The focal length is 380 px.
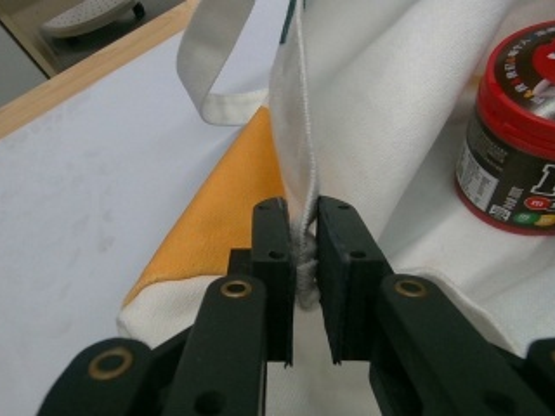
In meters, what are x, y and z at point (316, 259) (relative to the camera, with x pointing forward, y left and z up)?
(0.106, -0.011, -0.014)

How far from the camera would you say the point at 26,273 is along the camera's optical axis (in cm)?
23.9

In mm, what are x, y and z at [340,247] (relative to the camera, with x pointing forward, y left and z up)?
(82, -14, -8)

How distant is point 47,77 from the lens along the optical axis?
1.213 meters

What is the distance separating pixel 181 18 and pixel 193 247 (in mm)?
369

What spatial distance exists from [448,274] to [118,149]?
0.242 metres

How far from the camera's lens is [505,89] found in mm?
145

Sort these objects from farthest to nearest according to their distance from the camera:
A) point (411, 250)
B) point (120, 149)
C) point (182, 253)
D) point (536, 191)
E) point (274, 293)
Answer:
point (120, 149)
point (411, 250)
point (536, 191)
point (182, 253)
point (274, 293)

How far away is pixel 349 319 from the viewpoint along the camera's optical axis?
80 millimetres

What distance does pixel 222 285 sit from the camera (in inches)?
2.88

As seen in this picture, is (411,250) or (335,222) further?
(411,250)

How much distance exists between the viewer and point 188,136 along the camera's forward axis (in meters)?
0.279

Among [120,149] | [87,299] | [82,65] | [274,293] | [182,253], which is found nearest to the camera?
[274,293]

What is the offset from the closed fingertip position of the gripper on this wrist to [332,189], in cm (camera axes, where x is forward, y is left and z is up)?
(4.4, -1.8, 1.5)

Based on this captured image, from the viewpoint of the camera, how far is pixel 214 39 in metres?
0.210

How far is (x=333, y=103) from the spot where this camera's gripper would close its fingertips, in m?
0.083

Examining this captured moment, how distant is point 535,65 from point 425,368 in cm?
14.3

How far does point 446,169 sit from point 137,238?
0.623 feet

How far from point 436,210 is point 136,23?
5.788 feet

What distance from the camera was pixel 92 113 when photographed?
1.047 ft

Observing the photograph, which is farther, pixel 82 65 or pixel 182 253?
pixel 82 65

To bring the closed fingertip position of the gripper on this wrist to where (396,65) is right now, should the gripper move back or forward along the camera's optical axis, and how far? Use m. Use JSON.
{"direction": "forward", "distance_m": 0.054}

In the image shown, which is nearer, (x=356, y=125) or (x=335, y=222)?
(x=335, y=222)

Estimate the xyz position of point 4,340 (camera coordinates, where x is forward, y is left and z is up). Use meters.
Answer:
(0.215, 0.162, -0.079)

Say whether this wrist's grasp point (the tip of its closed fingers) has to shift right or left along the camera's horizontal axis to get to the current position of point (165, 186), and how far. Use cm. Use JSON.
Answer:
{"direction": "left", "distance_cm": 8.2}

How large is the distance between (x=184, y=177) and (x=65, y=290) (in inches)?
4.05

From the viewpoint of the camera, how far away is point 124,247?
23.5 cm
